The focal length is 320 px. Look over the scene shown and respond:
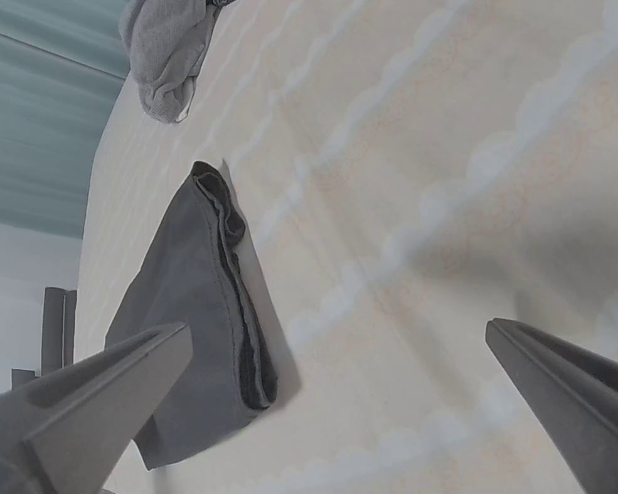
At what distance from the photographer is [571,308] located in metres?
0.093

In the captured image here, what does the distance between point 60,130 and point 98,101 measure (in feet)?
1.116

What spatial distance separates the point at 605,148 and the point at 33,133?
2364mm

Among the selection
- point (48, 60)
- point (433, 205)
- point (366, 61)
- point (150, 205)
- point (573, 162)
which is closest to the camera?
point (573, 162)

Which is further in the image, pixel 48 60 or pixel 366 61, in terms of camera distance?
pixel 48 60

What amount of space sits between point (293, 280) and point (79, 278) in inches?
48.74

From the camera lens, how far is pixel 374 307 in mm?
155

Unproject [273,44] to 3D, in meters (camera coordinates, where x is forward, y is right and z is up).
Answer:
(0.253, -0.034, 0.178)

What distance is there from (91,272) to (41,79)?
1287mm

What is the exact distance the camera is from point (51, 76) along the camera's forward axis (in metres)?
1.296

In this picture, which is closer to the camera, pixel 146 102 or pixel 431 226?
pixel 431 226

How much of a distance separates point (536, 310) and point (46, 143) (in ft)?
7.763

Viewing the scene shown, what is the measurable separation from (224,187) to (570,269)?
24.7cm

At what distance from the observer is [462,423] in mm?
119

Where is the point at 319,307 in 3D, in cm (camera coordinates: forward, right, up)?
(18.3, 0.5, -3.4)

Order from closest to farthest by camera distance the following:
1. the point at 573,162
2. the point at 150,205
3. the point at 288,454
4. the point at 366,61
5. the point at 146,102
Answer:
the point at 573,162 < the point at 366,61 < the point at 288,454 < the point at 146,102 < the point at 150,205

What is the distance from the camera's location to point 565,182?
0.095 meters

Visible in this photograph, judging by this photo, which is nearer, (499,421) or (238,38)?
(499,421)

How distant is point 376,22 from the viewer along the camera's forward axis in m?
0.165

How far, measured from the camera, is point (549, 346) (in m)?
0.068

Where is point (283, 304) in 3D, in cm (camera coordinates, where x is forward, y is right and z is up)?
(20.6, -1.6, -3.6)

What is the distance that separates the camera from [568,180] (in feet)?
0.308

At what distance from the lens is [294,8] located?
0.236 m
